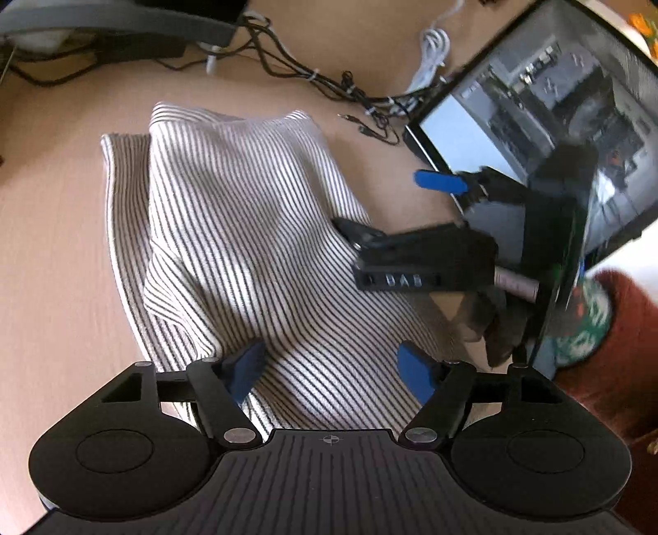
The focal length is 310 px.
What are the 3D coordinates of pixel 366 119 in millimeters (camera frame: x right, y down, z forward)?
(53, -234, 428)

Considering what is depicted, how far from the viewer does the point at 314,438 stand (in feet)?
0.205

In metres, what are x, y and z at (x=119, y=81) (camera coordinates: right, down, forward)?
(-0.202, -0.182, 0.196)

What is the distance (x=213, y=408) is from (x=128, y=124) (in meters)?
0.233

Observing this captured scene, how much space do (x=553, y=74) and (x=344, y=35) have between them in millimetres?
305

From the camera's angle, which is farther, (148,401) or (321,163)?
(321,163)

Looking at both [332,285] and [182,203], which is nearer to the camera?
[182,203]

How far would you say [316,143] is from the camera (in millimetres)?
226

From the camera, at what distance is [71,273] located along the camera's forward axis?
0.399 ft

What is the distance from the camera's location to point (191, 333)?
0.426 ft

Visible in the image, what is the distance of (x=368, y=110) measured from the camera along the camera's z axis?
435 mm

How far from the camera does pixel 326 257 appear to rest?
179mm

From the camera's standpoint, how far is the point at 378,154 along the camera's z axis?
38.7 centimetres

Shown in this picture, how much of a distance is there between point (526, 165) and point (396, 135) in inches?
8.12

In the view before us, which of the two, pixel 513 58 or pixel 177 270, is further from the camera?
pixel 513 58

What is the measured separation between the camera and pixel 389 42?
37.3 centimetres

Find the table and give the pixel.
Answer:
(54, 247)

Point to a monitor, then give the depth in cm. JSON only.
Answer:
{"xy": [555, 124], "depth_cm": 29.0}

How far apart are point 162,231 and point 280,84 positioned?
1.007ft
